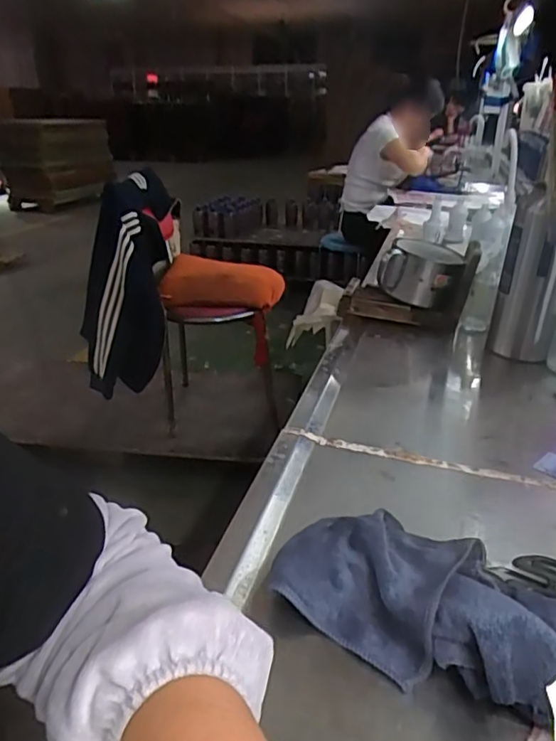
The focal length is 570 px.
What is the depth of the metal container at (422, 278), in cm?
104.0
